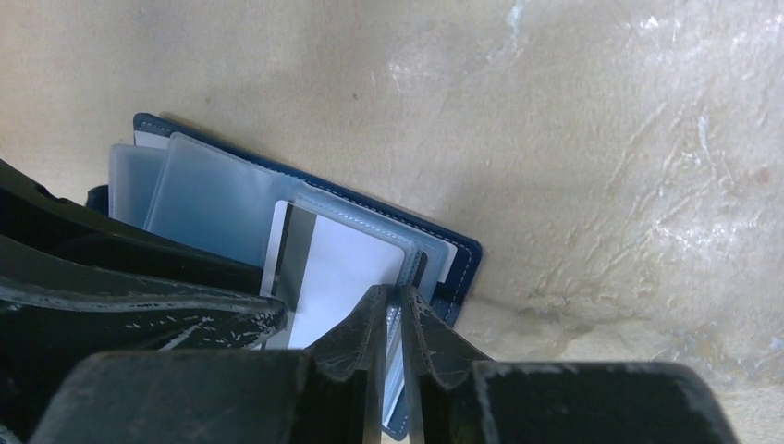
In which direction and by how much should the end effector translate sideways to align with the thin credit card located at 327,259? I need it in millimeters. 26 left
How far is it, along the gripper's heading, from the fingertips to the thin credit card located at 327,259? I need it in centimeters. 1.7
